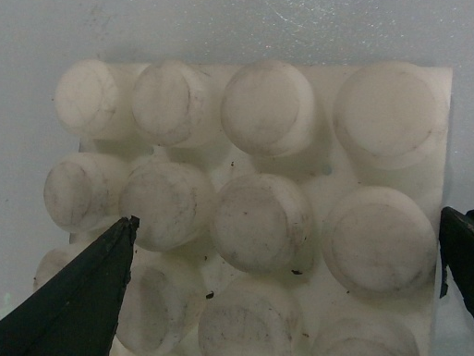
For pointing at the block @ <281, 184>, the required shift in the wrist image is up.
